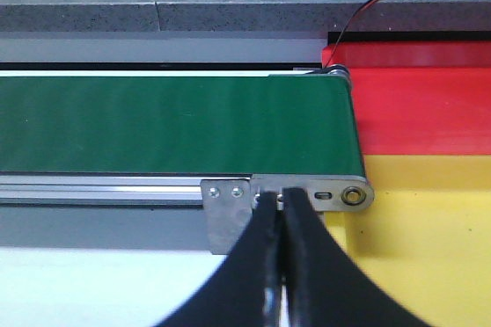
Compute the displacement from the fingertips to the yellow tray at (467,240) in the end-effector frame.
13.4 cm right, then 13.0 cm down, then 15.9 cm forward

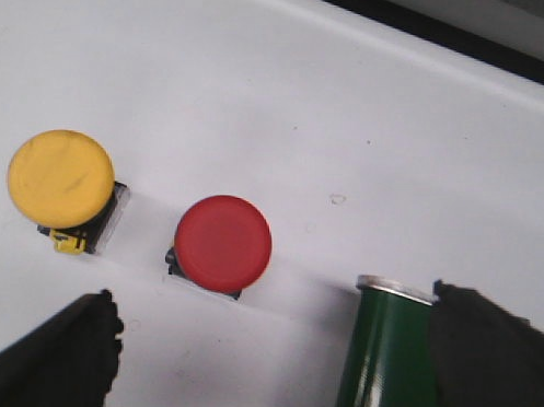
Compute the displacement from the fingertips to the green belt at (388,391) in the end-effector frame.
4.7 cm right, then 7.5 cm down, then 7.9 cm forward

